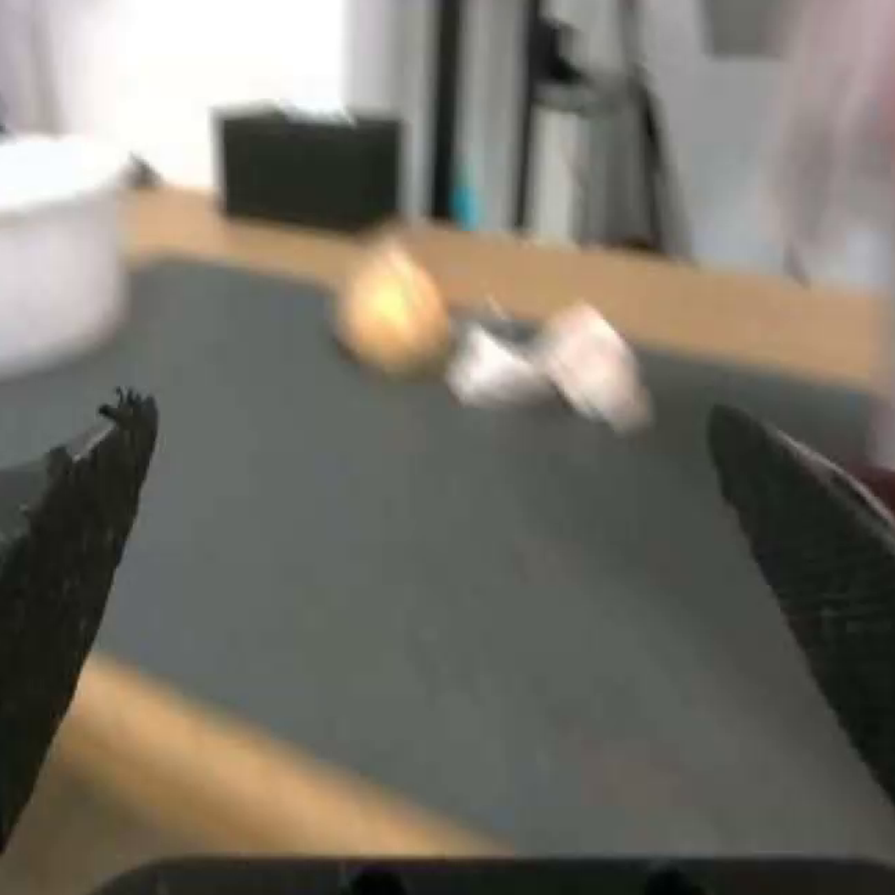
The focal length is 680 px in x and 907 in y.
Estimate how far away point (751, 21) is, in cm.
163.4
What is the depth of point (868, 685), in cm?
8.5
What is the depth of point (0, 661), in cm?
7.7
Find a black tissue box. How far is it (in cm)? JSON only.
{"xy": [296, 168], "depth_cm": 77.7}
